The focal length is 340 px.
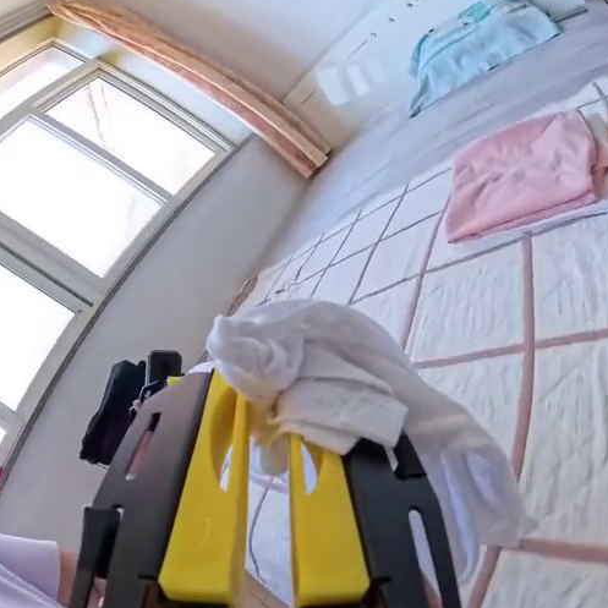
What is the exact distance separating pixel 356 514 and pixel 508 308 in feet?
1.12

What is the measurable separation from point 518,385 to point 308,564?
0.29 metres

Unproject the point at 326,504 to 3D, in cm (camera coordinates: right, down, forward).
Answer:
(0.6, 4.3, 6.6)

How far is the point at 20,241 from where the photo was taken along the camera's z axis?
1372 mm

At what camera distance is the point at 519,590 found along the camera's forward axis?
142mm

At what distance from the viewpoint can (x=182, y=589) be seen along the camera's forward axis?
0.04m

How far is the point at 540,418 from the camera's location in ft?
0.75

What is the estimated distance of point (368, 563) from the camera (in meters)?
0.05

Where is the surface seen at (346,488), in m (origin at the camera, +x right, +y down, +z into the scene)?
(0.011, 0.042, 0.071)

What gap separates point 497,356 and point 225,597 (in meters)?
0.33

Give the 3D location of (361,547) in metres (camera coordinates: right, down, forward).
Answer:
(0.013, 0.048, 0.057)

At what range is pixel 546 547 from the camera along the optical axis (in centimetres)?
15.2

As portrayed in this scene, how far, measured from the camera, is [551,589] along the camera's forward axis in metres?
0.13

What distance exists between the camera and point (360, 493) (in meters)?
0.07

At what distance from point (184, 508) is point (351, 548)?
3.7 centimetres

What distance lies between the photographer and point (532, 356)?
27.6cm

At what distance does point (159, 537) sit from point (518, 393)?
30.2 centimetres
